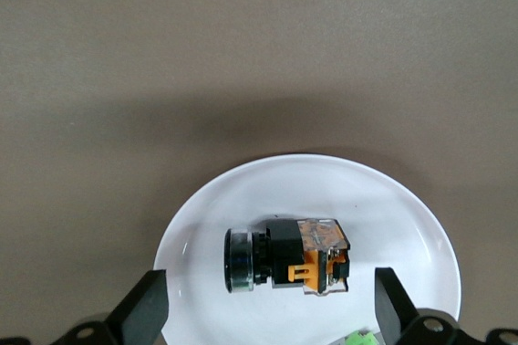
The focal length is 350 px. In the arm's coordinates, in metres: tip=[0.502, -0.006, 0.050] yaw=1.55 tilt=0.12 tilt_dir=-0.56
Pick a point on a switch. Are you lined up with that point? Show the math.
Switch: at (286, 256)
Spot straight below the gripper: (275, 251)
Offset right in the image ≈ 0.006 m
Offset up in the image ≈ -0.002 m
Image right, in the arm's axes = (cos(yaw), sin(yaw)) = (cos(1.55), sin(1.55)) = (0.021, 1.000)
Image up, in the arm's axes = (-sin(yaw), cos(yaw)) = (-1.000, 0.021)
Move = offset right × image right + offset up × image up = 0.006 × (0.021, 1.000) + (-0.002) × (-1.000, 0.021) = (0.002, 0.006) m
Goal = tip + move = (0.502, -0.006) + (0.002, 0.006) = (0.504, 0.000) m
Length of the move = √(0.002² + 0.006²) = 0.006 m
Lined up (within 0.02 m)? 0.006 < 0.02, so yes
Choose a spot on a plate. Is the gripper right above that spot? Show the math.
Plate: at (400, 219)
Spot straight below the gripper: (275, 251)
Offset right in the image ≈ 0.073 m
Offset up in the image ≈ 0.005 m
Image right, in the arm's axes = (cos(yaw), sin(yaw)) = (cos(1.55), sin(1.55)) = (0.021, 1.000)
Image up, in the arm's axes = (-sin(yaw), cos(yaw)) = (-1.000, 0.021)
Move = offset right × image right + offset up × image up = 0.073 × (0.021, 1.000) + 0.005 × (-1.000, 0.021) = (-0.003, 0.073) m
Goal = tip + move = (0.502, -0.006) + (-0.003, 0.073) = (0.499, 0.067) m
Length of the move = √((-0.003)² + 0.073²) = 0.073 m
Lined up (within 0.02 m)? 0.073 ≥ 0.02, so no
